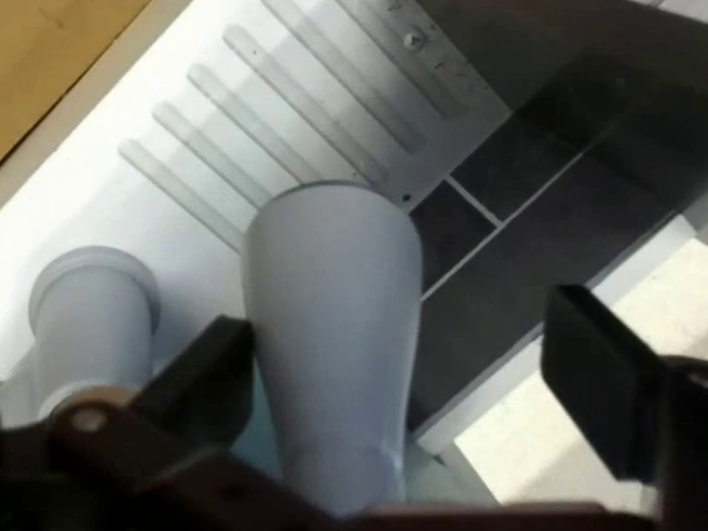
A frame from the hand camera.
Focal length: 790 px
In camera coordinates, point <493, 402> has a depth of 242 millimeters.
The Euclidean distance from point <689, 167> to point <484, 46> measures 91 millimeters.
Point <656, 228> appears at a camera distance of 229 millimeters.
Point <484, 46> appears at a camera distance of 254 millimeters.
